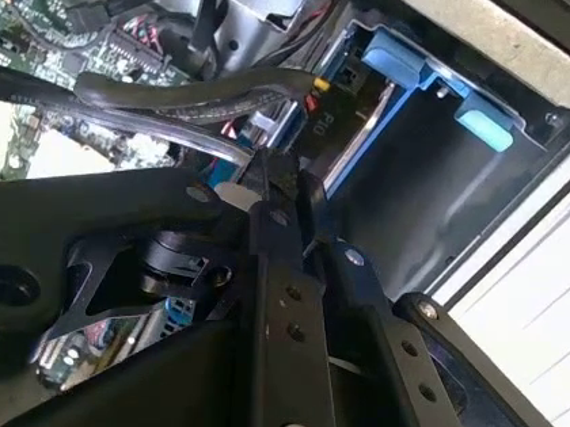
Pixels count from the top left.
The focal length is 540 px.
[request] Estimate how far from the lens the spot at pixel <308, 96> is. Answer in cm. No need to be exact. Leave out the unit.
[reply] 15
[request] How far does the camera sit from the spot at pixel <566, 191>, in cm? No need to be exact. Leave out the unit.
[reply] 15
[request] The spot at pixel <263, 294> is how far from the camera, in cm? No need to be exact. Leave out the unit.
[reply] 9
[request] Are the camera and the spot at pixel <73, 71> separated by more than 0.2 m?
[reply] yep
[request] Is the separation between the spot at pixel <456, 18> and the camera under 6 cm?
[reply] nope
